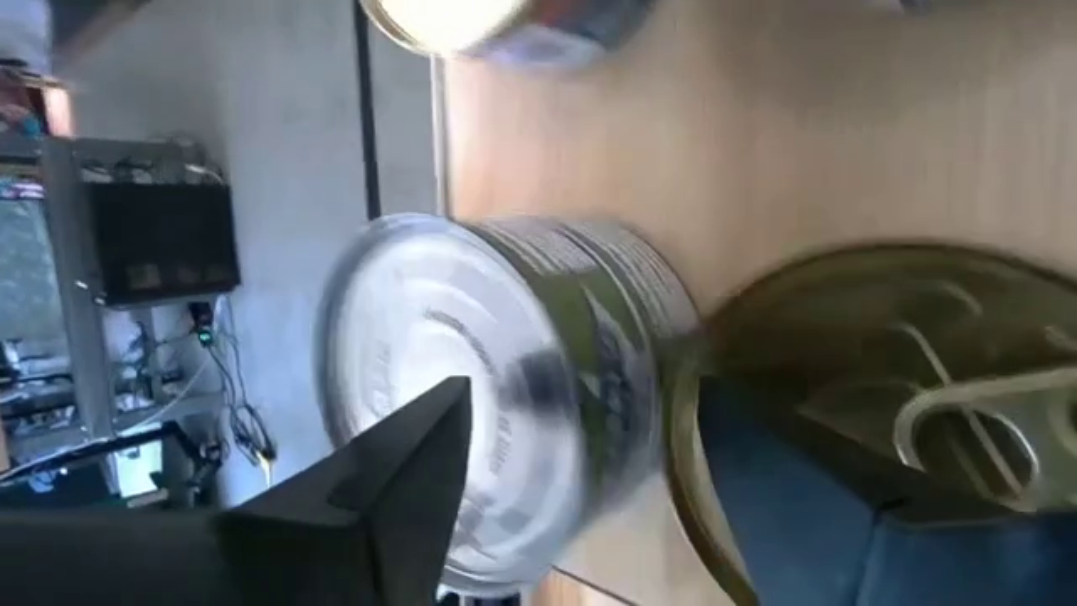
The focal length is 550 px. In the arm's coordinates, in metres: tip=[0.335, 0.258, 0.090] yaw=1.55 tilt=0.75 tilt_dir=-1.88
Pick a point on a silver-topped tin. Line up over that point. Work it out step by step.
Silver-topped tin: pixel (488, 419)
Going straight down, the gripper lands at: (592, 402)
Error right in the picture ≈ -0.018 m
Error up in the picture ≈ -0.005 m
Picture right, in the arm's axes = (cos(yaw), sin(yaw)) = (cos(1.55), sin(1.55)) = (0.021, 1.000)
Picture up, in the arm's axes = (-sin(yaw), cos(yaw)) = (-1.000, 0.021)
Move = error right × picture right + error up × picture up = -0.018 × (0.021, 1.000) + (-0.005) × (-1.000, 0.021) = (0.005, -0.018) m
New position = tip + move = (0.335, 0.258) + (0.005, -0.018) = (0.340, 0.240) m
Length of the move = √(0.005² + (-0.018)²) = 0.019 m
Lined up to begin with (within 0.02 m)? 0.019 < 0.02, so yes
